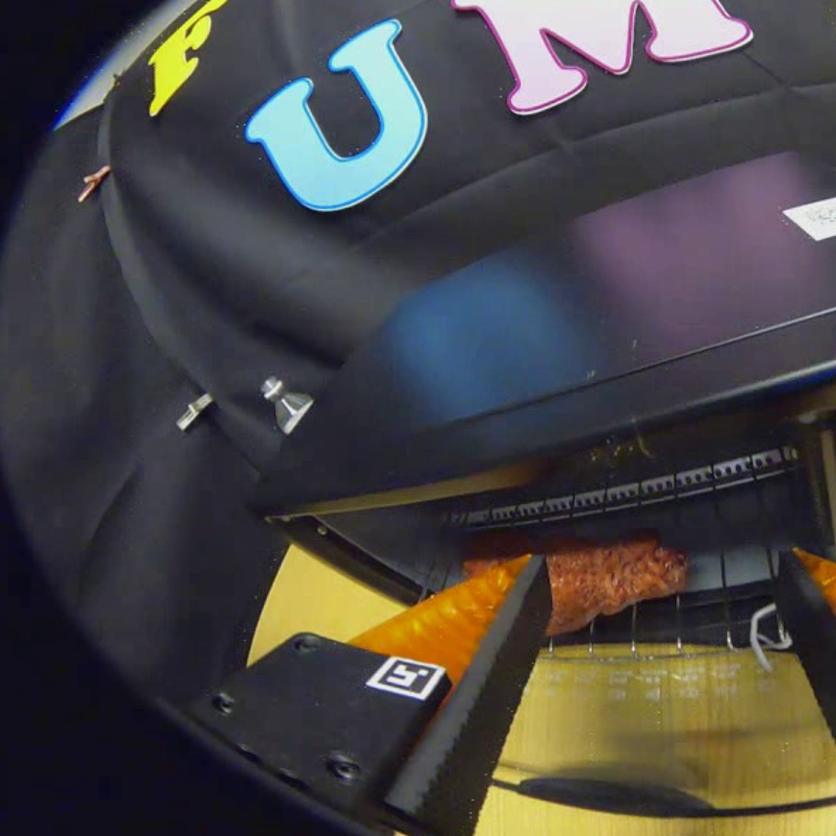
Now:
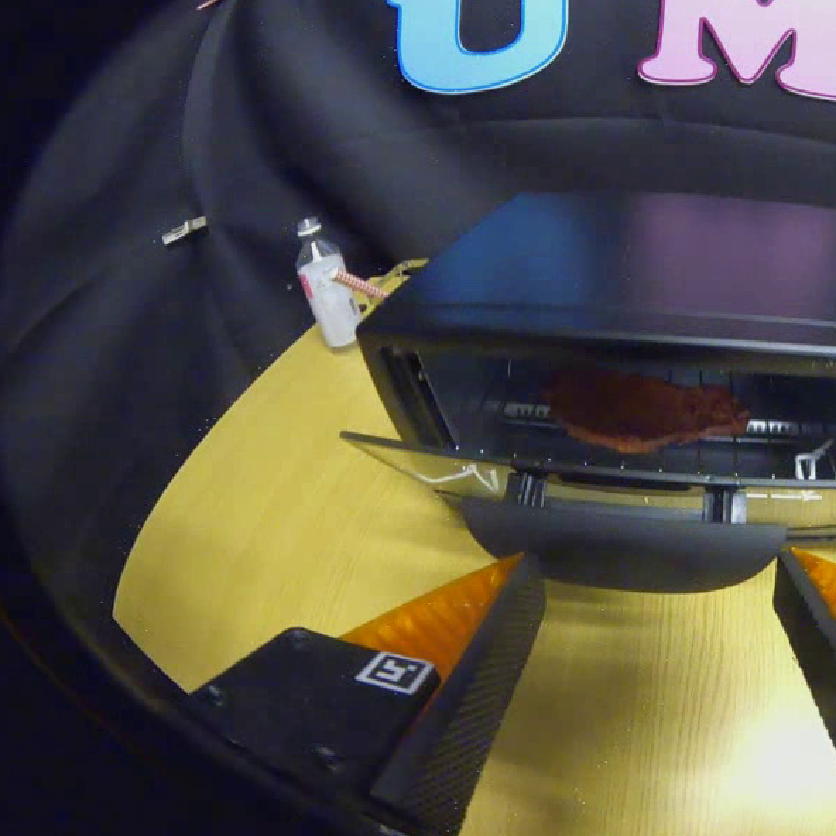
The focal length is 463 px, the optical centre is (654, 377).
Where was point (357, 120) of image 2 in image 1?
[286, 263]
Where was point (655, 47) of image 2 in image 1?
[514, 77]
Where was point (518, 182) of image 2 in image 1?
[460, 263]
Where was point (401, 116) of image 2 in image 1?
[323, 243]
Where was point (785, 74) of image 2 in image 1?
[656, 46]
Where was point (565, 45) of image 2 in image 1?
[429, 113]
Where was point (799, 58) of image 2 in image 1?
[661, 25]
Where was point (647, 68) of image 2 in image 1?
[517, 101]
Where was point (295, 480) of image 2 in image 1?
hidden
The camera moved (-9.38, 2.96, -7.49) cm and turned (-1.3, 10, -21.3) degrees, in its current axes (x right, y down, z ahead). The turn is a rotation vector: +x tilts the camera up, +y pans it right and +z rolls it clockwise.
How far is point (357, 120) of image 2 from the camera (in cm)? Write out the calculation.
In image 1: (286, 263)
Lens distortion: too large to triangulate
Depth ≈ 54.9 cm
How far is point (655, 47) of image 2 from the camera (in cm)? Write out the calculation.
In image 1: (514, 77)
Lens distortion: too large to triangulate
Depth ≈ 54.6 cm
